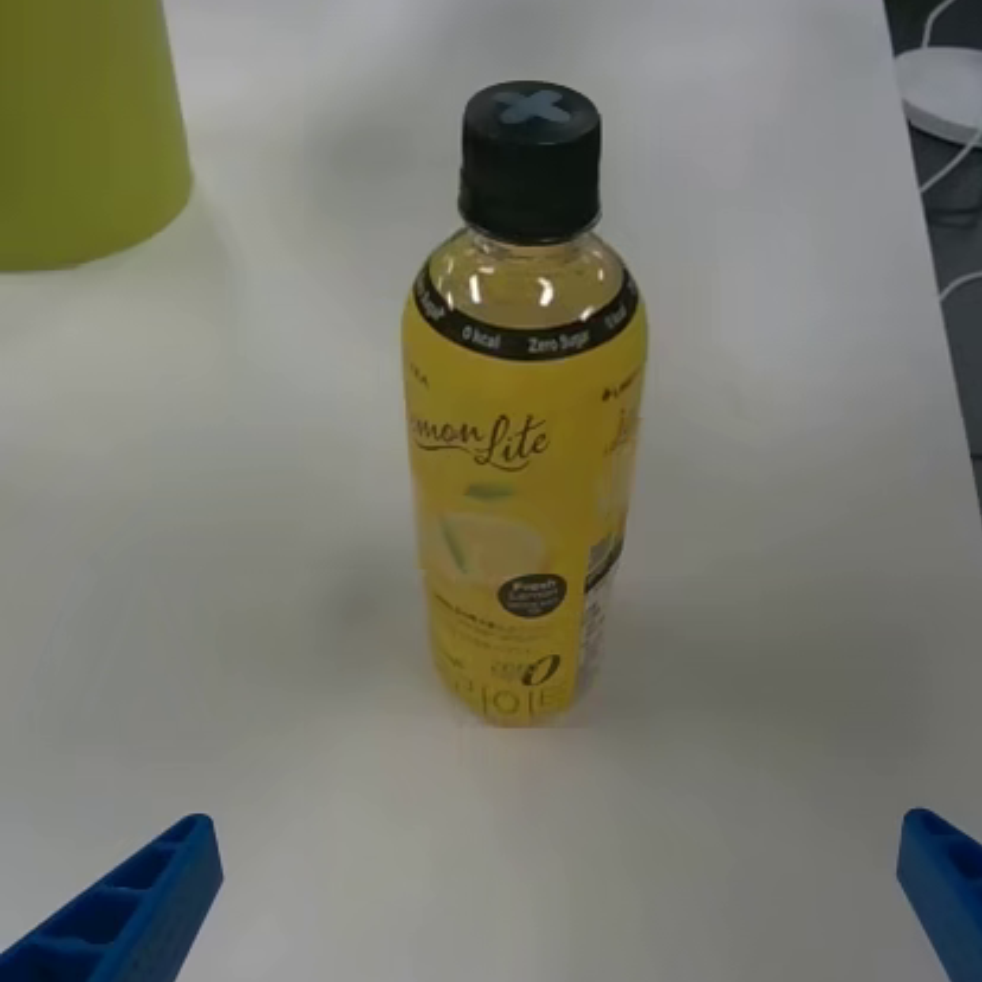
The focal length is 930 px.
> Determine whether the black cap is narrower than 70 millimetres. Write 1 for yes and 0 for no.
1
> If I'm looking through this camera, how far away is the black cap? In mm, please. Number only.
189
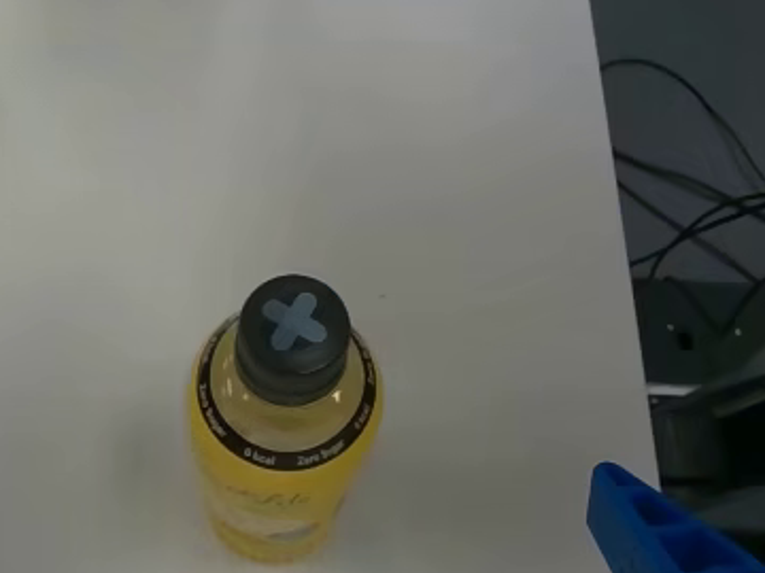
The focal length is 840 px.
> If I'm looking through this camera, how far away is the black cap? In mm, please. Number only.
215
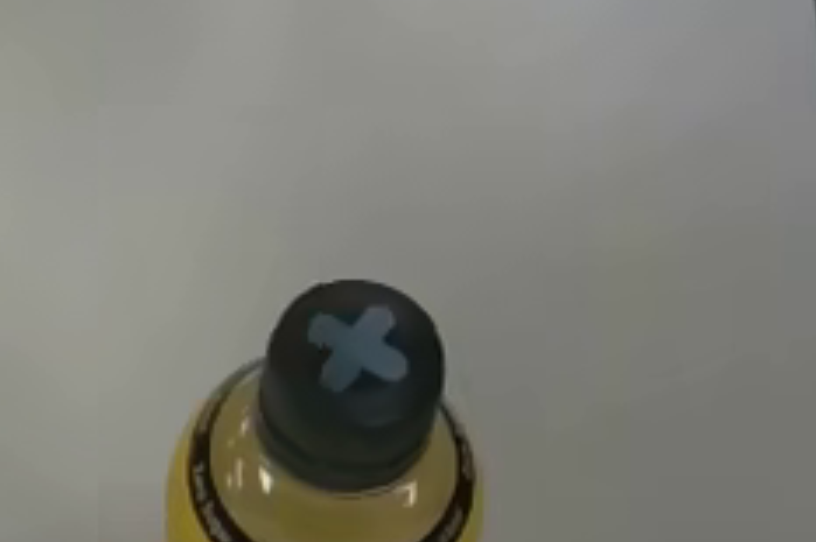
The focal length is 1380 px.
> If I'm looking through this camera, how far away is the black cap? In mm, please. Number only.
223
